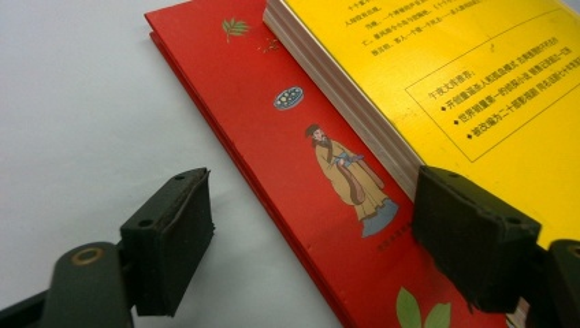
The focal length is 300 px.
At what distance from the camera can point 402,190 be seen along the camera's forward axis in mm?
111

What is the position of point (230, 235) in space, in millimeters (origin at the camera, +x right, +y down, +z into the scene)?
(-21, 25, 106)

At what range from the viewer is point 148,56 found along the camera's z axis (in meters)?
0.14

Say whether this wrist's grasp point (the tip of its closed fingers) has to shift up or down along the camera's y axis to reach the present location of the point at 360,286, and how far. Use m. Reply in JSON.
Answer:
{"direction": "down", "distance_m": 0.032}

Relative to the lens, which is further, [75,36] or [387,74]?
[75,36]

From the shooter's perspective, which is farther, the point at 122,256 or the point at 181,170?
the point at 181,170

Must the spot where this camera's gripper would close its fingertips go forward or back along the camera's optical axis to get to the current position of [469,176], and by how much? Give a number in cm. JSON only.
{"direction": "back", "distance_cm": 2.2}

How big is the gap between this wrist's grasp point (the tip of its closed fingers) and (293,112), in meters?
0.03

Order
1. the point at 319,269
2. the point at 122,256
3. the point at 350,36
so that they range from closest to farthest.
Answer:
the point at 122,256 < the point at 319,269 < the point at 350,36

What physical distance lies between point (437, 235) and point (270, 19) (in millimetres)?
111

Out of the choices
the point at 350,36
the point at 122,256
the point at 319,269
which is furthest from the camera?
the point at 350,36

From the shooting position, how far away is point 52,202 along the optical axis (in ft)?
0.33

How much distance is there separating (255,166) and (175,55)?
6.1cm

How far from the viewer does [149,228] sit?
0.06 m

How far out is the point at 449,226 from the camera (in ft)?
0.24

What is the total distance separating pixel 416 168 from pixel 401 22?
2.68 inches

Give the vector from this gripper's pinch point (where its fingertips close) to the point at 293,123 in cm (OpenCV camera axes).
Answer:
(-0.8, -2.3, 0.3)

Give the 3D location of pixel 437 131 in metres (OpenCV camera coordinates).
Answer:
(0.054, -0.012, 0.108)

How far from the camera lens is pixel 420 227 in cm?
8.7

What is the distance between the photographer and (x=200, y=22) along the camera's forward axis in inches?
5.28

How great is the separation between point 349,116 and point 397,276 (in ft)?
0.20

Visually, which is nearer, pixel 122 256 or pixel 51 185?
pixel 122 256

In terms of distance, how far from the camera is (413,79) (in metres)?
0.12

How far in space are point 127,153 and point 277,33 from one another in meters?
0.08

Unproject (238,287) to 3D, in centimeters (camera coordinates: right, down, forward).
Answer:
(-1.7, 4.1, 9.9)

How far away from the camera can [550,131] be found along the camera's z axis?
11.7 centimetres

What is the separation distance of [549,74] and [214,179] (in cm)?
15.1
